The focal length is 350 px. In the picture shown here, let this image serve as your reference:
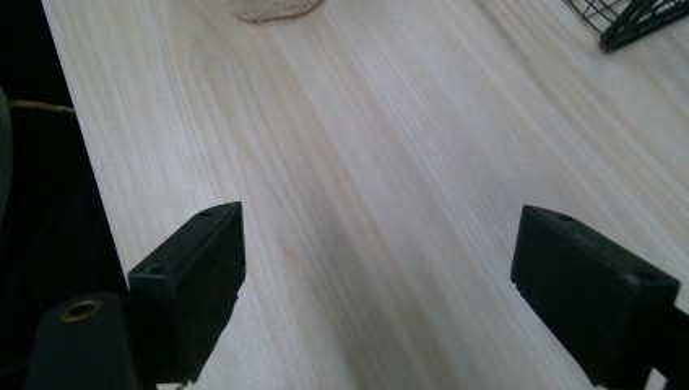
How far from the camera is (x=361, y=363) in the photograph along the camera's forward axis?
0.14m

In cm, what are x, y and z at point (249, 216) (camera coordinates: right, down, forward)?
(-4.2, 1.0, 15.6)

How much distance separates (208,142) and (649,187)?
0.19 m

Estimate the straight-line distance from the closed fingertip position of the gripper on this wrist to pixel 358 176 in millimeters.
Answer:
48

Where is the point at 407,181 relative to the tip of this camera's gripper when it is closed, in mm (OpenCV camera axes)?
(19, -12, 43)

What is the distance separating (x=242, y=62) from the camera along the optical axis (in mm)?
179

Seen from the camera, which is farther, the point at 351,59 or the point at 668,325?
the point at 351,59

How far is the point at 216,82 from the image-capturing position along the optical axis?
0.18 meters

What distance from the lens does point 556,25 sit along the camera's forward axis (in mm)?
171

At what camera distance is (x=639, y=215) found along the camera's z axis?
0.14 meters

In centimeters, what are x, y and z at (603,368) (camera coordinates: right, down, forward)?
(4.9, 3.3, 6.7)

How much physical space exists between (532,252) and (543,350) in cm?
7.0

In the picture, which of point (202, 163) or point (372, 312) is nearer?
point (372, 312)

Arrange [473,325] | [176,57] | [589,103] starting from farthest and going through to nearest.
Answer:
1. [176,57]
2. [589,103]
3. [473,325]

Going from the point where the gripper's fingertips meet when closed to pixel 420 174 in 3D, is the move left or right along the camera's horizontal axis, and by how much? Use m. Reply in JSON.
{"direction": "right", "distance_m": 0.025}

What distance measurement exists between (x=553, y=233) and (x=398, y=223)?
0.07 metres

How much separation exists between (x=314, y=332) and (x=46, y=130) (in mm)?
307

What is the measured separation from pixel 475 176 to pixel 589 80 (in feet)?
0.24

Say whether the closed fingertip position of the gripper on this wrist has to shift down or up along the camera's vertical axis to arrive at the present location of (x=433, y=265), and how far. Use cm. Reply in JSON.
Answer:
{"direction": "down", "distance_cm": 2.3}

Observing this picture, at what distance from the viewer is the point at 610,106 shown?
0.517ft

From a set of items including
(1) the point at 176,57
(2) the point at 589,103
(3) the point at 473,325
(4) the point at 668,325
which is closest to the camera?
(4) the point at 668,325

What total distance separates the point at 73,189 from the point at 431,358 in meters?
0.29

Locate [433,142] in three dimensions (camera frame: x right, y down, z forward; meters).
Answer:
(0.040, -0.024, 0.159)

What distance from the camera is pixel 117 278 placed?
243 millimetres

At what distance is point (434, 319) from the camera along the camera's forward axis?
0.457ft

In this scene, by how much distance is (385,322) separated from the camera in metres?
0.14

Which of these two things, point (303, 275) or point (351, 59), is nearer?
point (303, 275)
